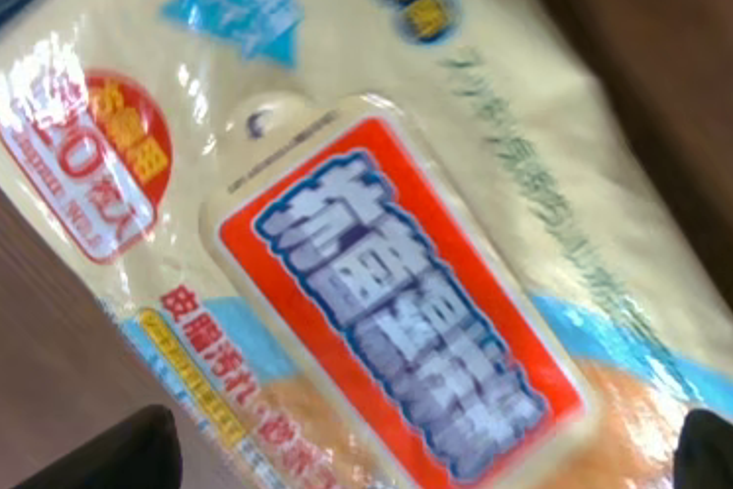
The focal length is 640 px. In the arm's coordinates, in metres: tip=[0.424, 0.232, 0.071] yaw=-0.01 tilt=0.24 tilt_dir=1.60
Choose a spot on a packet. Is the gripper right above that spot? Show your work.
Packet: at (394, 148)
Where the gripper would land: (428, 286)
Error right in the image ≈ -0.007 m
Error up in the image ≈ 0.039 m
Image right, in the arm's axes = (cos(yaw), sin(yaw)) = (cos(-0.01), sin(-0.01)) = (1.000, -0.010)
Image up, in the arm's axes = (-sin(yaw), cos(yaw)) = (0.010, 1.000)
Move = error right × image right + error up × image up = -0.007 × (1.000, -0.010) + 0.039 × (0.010, 1.000) = (-0.007, 0.039) m
New position = tip + move = (0.424, 0.232) + (-0.007, 0.039) = (0.417, 0.271) m
Distance to move = √((-0.007)² + 0.039²) = 0.040 m
Lined up (within 0.02 m)? 0.040 ≥ 0.02, so no
